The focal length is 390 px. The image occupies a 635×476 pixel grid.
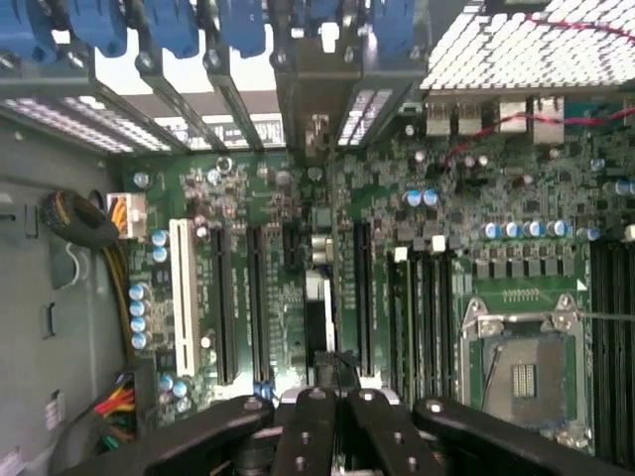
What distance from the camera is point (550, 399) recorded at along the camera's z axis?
234mm

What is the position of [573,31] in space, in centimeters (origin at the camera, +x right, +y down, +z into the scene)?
(9.0, -7.4, 13.5)

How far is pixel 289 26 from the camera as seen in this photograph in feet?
0.382

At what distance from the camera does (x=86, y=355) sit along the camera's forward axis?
0.193 meters

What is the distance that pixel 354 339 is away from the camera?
9.00 inches

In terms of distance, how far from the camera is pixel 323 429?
0.089 meters

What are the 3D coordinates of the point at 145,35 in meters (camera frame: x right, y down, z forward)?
(-0.050, -0.061, 0.114)

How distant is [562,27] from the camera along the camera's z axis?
0.418 feet

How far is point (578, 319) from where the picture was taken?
9.15 inches

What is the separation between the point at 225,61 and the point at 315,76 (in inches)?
1.08

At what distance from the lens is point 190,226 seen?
218 mm

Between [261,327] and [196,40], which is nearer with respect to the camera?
[196,40]

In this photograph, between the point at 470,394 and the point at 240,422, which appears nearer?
the point at 240,422

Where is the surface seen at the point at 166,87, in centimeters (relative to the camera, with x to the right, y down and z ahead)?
(-4.9, -5.1, 12.7)

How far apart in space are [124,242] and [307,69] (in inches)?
6.16

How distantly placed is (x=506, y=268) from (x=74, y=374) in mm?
237

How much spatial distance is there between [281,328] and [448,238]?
10.8 cm

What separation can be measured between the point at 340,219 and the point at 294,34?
12.3cm

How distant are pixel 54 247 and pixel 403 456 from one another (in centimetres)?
16.9

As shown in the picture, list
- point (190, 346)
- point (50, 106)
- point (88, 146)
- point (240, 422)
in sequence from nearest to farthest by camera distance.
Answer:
point (240, 422) → point (50, 106) → point (88, 146) → point (190, 346)

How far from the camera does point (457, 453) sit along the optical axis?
9.4cm

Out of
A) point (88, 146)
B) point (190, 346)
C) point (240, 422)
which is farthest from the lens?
point (190, 346)

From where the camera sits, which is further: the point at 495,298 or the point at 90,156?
the point at 495,298
